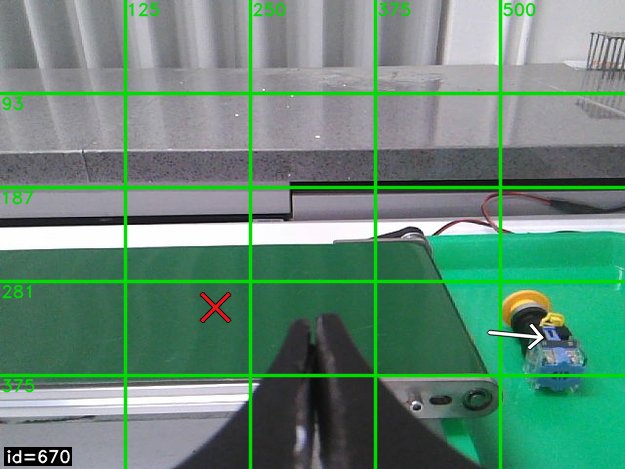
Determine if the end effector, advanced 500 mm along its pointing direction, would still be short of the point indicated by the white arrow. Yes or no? No.
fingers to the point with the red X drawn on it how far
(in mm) 216
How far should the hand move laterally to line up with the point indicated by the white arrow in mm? right 160
